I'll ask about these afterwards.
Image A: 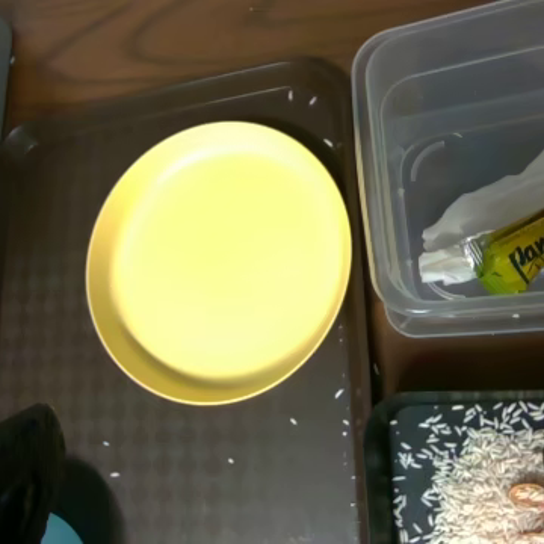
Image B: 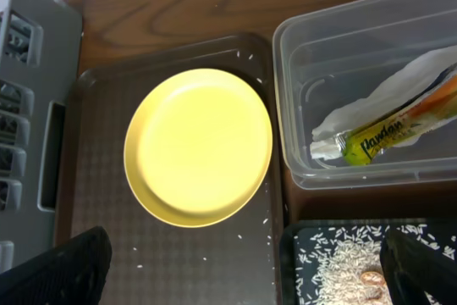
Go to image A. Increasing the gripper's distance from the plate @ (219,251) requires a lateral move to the right.
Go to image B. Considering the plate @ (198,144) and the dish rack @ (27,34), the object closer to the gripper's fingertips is the plate.
